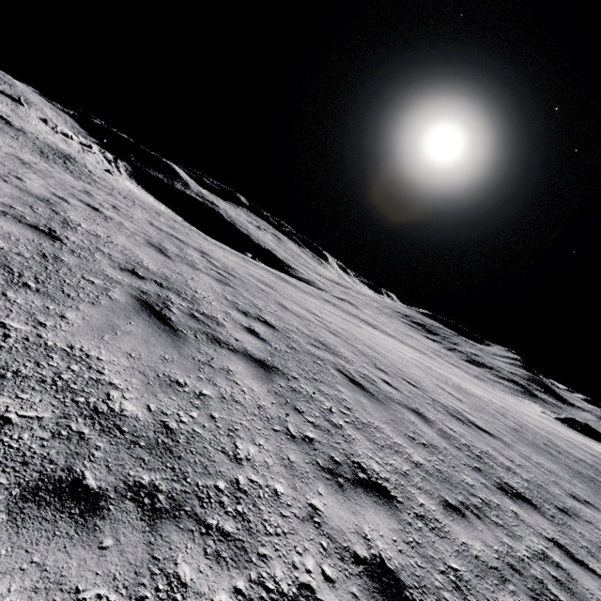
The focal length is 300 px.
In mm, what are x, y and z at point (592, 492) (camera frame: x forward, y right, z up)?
(8750, 8490, -5592)

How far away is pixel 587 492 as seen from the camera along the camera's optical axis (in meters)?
8.45

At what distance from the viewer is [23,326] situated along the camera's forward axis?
8.70 ft

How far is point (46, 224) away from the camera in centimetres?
496

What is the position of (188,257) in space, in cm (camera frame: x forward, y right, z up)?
(888, -331, 126)

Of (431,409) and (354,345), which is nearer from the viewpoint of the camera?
(431,409)

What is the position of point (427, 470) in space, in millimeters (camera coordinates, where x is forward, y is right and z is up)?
(4391, 1859, -2477)

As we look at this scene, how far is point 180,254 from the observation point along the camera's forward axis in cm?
878

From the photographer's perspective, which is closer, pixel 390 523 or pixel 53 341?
pixel 53 341

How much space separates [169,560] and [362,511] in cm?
187

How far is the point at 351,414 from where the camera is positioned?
4.75 m

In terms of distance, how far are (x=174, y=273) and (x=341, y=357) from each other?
14.5 feet

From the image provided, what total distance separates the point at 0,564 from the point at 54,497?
340mm

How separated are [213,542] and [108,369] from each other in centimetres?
173

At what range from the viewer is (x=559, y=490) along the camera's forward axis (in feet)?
23.3

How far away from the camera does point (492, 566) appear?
10.2ft

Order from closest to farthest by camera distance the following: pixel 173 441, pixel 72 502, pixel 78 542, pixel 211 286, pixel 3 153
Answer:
pixel 78 542, pixel 72 502, pixel 173 441, pixel 211 286, pixel 3 153

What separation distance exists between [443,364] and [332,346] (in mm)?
52427

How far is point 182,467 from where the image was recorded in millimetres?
2227

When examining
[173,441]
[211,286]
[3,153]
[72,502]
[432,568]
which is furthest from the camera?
[3,153]

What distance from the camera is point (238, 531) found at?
2.00 meters

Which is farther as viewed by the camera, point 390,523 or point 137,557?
point 390,523

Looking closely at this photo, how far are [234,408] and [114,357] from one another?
130 centimetres
